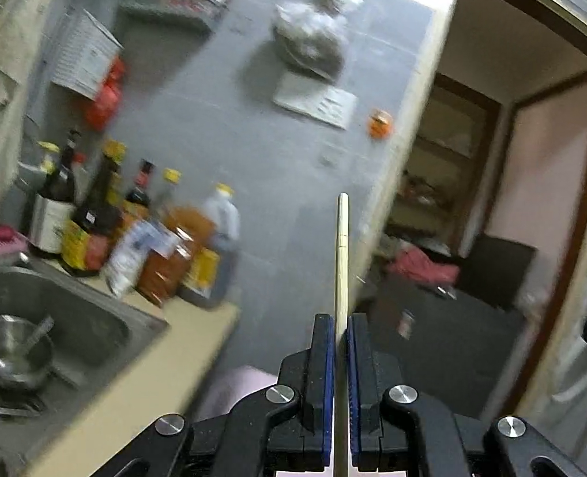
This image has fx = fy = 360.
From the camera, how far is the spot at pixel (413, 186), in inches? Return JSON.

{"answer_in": 81.6}

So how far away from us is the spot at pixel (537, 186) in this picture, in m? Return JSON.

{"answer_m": 1.404}

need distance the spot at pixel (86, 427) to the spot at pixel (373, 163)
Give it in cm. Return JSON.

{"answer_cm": 73.9}

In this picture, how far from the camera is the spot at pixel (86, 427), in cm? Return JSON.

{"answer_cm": 27.0}

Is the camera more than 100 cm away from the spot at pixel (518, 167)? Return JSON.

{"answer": true}

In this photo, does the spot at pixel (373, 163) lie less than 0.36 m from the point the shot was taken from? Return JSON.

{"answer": false}

